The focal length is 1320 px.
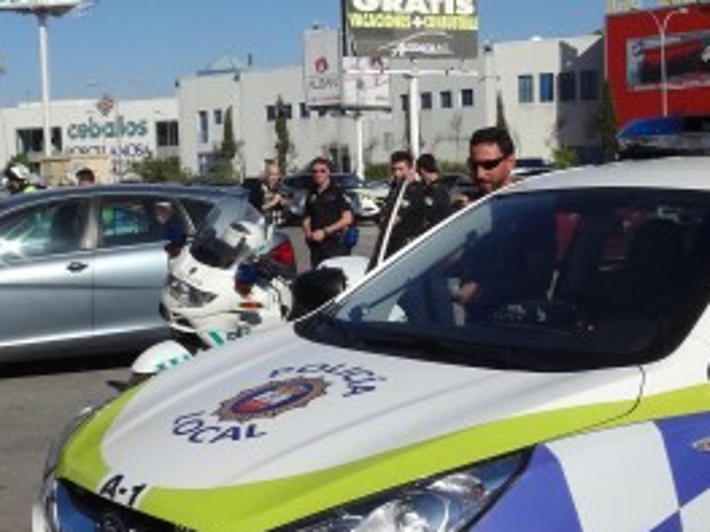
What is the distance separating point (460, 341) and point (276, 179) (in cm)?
1241

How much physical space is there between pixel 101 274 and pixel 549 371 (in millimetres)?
7619

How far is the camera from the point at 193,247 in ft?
22.7

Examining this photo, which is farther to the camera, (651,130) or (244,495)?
(651,130)

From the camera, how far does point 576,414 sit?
3.10 metres

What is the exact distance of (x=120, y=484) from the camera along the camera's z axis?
3285 millimetres

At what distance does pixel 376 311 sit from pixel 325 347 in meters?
0.36

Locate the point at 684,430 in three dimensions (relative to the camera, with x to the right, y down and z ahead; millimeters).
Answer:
(807, 404, 3204)

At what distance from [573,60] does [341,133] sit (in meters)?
16.8

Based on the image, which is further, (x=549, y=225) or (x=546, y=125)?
(x=546, y=125)

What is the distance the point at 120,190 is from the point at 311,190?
2636 mm

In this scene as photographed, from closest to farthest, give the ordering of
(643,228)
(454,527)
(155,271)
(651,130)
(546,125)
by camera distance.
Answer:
1. (454,527)
2. (643,228)
3. (651,130)
4. (155,271)
5. (546,125)

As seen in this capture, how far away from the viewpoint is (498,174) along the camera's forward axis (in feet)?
22.5

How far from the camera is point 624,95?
57.4 m

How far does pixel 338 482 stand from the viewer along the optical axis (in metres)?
2.93

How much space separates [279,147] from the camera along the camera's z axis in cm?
7536

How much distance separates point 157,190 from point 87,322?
4.28 ft

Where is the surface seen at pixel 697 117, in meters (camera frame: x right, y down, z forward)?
(1.59, -0.69, 6.08)

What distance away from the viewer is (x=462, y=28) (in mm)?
47284

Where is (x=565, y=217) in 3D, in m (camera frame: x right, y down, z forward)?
(0.69, -0.16, 4.31)

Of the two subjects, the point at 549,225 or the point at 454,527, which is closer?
the point at 454,527

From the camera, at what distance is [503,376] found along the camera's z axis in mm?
3374

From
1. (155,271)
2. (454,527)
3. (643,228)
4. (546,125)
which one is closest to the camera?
(454,527)
